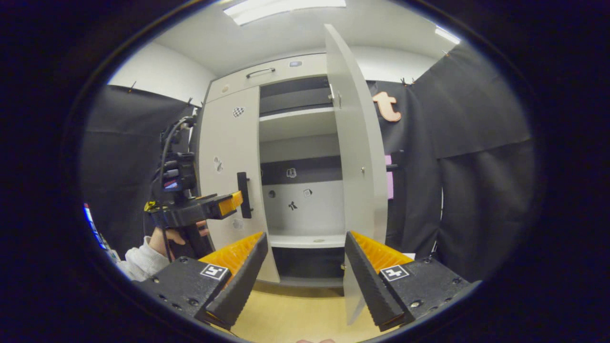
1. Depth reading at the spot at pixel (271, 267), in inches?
around 18.4 inches
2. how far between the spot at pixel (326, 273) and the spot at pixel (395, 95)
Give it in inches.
around 53.5 inches
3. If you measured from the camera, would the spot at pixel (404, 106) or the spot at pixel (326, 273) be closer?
the spot at pixel (326, 273)
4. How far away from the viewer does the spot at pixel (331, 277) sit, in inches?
around 21.0 inches
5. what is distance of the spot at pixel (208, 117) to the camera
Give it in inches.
around 18.1 inches
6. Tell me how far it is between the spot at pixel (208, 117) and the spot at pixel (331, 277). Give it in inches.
around 35.8 inches
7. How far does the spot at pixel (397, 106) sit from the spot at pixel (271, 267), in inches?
around 51.2 inches
